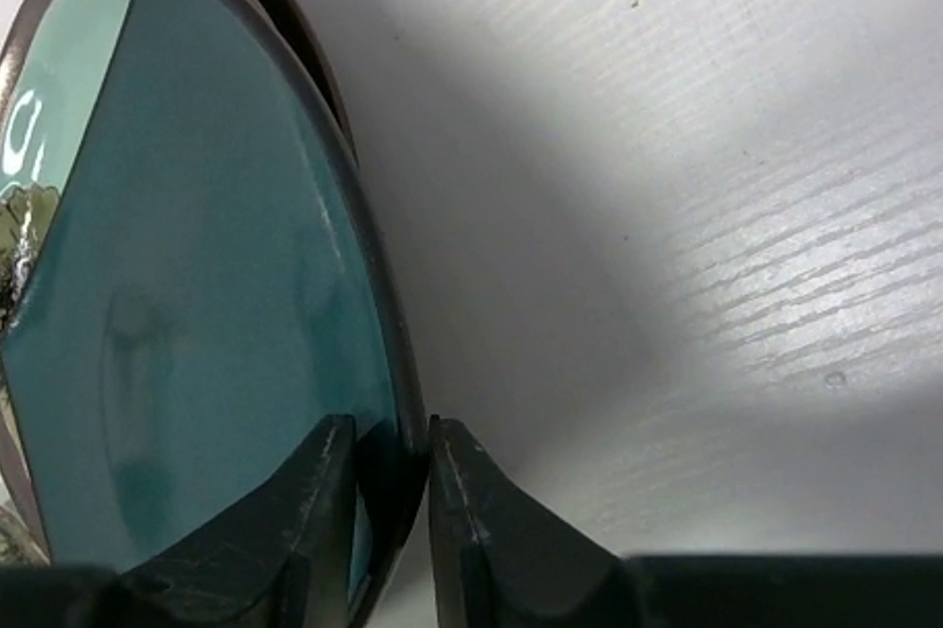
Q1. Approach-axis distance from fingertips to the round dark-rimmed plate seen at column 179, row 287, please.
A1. 71 mm

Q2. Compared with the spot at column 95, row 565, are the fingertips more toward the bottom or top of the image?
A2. top

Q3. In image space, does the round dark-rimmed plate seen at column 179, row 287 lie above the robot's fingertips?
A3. yes

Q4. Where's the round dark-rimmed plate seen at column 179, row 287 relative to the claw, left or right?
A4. left

